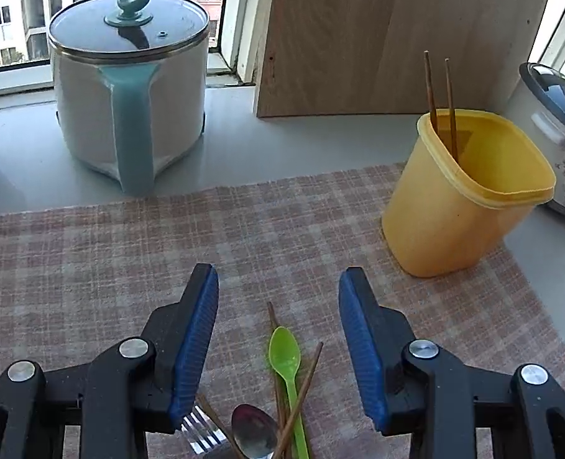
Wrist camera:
lens-to-bright green plastic spoon located at (289, 377) distance (mm): 282
the steel fork located at (207, 440) z distance from camera (mm): 238
true distance the steel spoon located at (253, 424) to point (487, 35) (mm): 645
